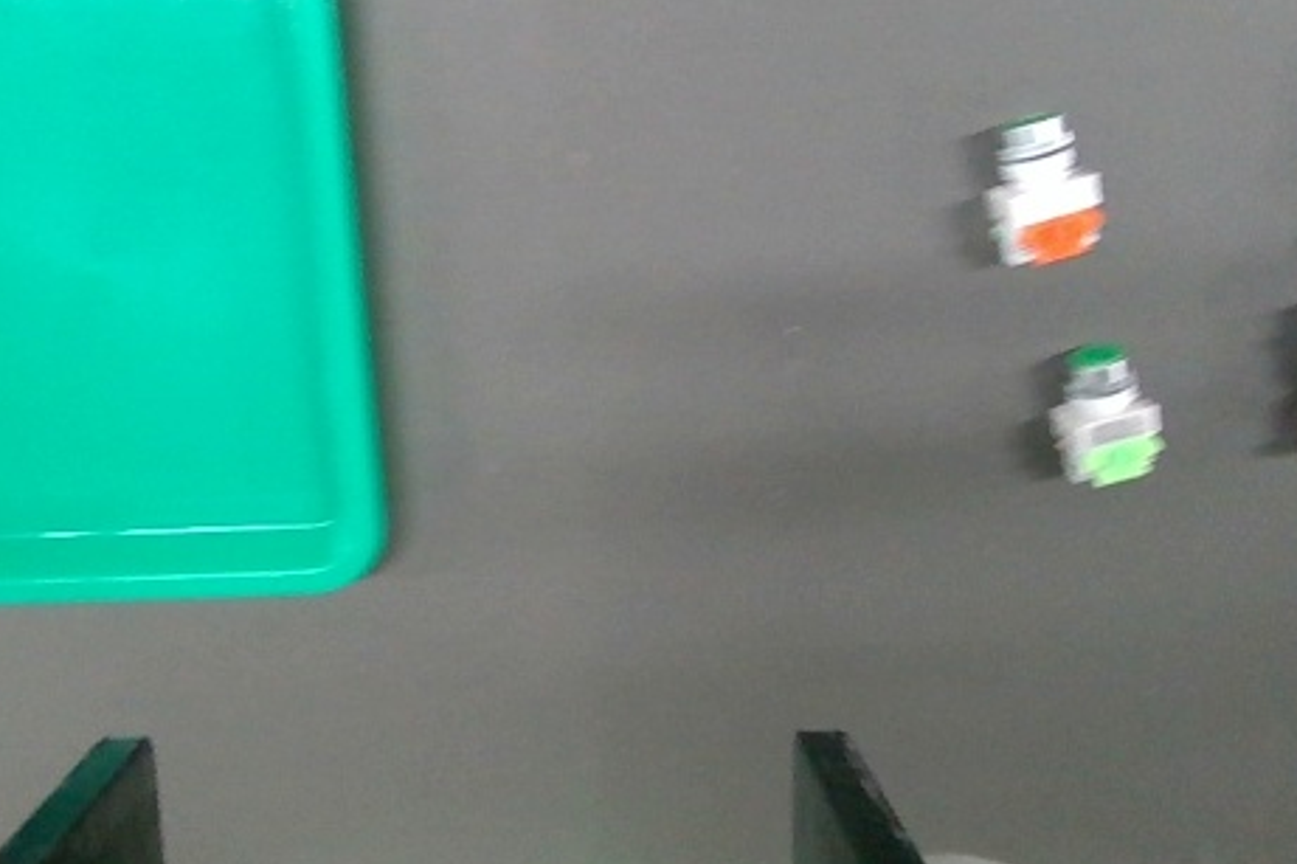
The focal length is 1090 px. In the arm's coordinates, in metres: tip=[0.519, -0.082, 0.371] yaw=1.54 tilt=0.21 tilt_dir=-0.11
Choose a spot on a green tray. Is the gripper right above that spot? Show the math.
Green tray: pixel (37, 108)
Going straight down, the gripper lands at: (537, 298)
Gap right in the image ≈ -0.223 m
Gap up in the image ≈ 0.095 m
Image right, in the arm's axes = (cos(yaw), sin(yaw)) = (cos(1.54), sin(1.54)) = (0.031, 1.000)
Image up, in the arm's axes = (-sin(yaw), cos(yaw)) = (-1.000, 0.031)
Move = gap right * image right + gap up * image up = -0.223 * (0.031, 1.000) + 0.095 * (-1.000, 0.031) = (-0.102, -0.220) m
Target = tip + move = (0.519, -0.082) + (-0.102, -0.220) = (0.417, -0.302) m
Distance to move = sqrt((-0.102)^2 + (-0.220)^2) = 0.242 m
Lined up (within 0.02 m)? 0.242 >= 0.02, so no
